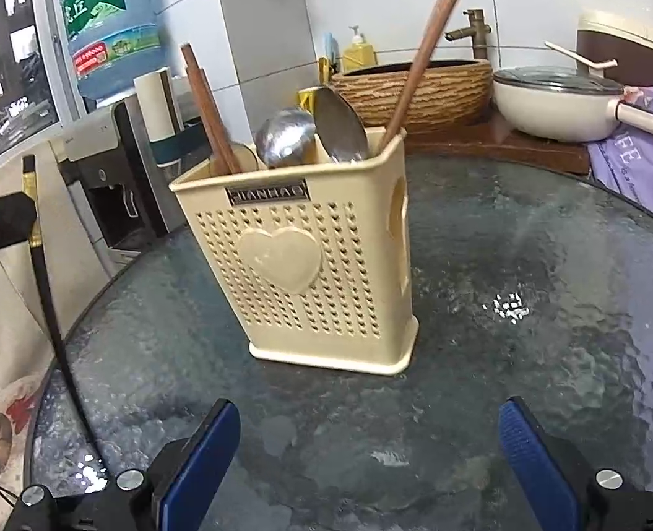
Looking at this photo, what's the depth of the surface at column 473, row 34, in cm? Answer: 83.4
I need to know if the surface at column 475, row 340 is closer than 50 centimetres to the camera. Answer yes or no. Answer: Yes
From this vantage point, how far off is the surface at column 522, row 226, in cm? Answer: 39.7
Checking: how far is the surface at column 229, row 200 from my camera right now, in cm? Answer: 22.0
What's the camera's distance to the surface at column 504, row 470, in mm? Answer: 180
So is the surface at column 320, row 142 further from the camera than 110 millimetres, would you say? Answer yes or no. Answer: Yes
